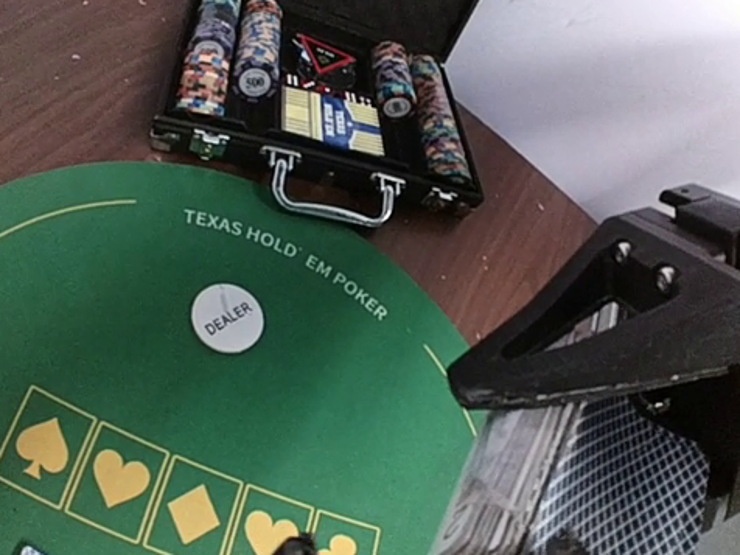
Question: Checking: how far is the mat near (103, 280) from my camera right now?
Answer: About 29.9 centimeters.

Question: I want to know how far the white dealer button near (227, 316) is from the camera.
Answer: Depth: 32.6 centimeters.

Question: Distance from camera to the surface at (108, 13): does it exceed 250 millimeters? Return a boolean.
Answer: true

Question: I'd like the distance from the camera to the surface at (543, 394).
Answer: 11.8 centimeters or so.

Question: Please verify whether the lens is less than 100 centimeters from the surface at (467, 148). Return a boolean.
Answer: true

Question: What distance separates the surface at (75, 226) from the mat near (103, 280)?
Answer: 4.4 centimeters or so.

